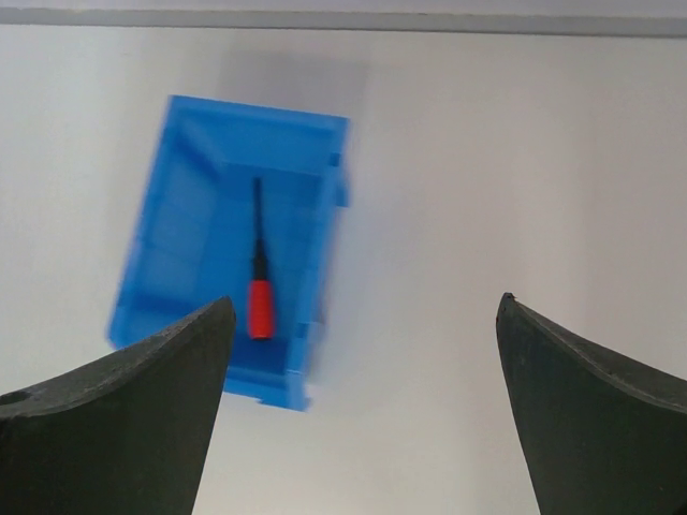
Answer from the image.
Q: If you want to line up with the blue bin at pixel [230, 144], is it a left or a right move? Answer in a sentence.
A: To grasp the blue bin at pixel [230, 144], the jaws have to slide left.
Q: How far must the jaws travel forward to reach the level of the blue bin at pixel [230, 144]? Answer in a sentence.
A: Counting only the direction the gripper points, the blue bin at pixel [230, 144] is ahead of the jaw tips by 27.8 cm.
Q: how far left-right is the screwdriver at pixel [259, 290] relative to the hand
Answer in a sentence.
A: Centering the tool tip on the screwdriver at pixel [259, 290] calls for a sideways translation of 10.2 cm to the left.
Q: What advance is still needed to bring the fingertips level with the screwdriver at pixel [259, 290]? Answer in a sentence.
A: The forward offset of the screwdriver at pixel [259, 290] from the gripper's fingertips along the gripper's axis is 17.2 cm.
